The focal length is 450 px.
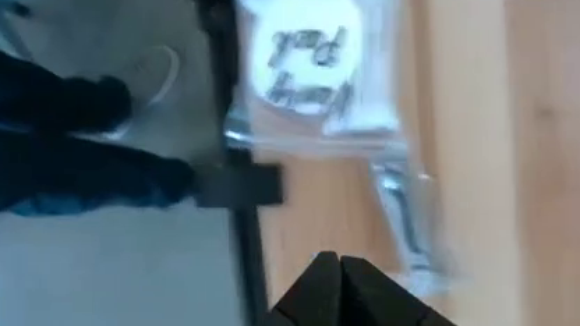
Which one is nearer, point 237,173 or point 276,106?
point 276,106

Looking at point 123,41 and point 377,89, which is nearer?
point 377,89

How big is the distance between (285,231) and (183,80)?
3.014 ft

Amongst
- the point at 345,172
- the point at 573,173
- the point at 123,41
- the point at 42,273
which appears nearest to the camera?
the point at 573,173

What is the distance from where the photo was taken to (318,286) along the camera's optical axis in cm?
8.2

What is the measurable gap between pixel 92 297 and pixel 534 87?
1284mm

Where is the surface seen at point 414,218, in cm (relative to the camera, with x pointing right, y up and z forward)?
(6.7, -3.0, 23.9)

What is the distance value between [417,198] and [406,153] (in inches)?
0.96

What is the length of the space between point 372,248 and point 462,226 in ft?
0.160

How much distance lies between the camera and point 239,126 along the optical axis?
270mm

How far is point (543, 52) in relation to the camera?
0.710ft

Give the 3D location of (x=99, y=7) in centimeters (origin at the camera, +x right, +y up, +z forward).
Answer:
(-50.4, 41.0, 122.7)

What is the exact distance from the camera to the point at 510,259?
0.225m

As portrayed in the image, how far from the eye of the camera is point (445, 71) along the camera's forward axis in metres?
0.232

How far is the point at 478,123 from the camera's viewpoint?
0.228m

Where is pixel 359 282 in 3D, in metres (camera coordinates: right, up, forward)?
(0.013, -0.023, 0.085)

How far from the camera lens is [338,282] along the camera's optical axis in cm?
8.5

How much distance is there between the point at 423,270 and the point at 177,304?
1009mm

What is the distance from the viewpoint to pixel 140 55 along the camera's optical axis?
3.861ft

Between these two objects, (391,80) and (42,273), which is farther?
(42,273)

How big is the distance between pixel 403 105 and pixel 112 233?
1.120 meters

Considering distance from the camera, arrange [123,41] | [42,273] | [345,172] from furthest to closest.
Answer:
[42,273], [123,41], [345,172]

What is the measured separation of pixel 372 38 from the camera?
22.5 cm
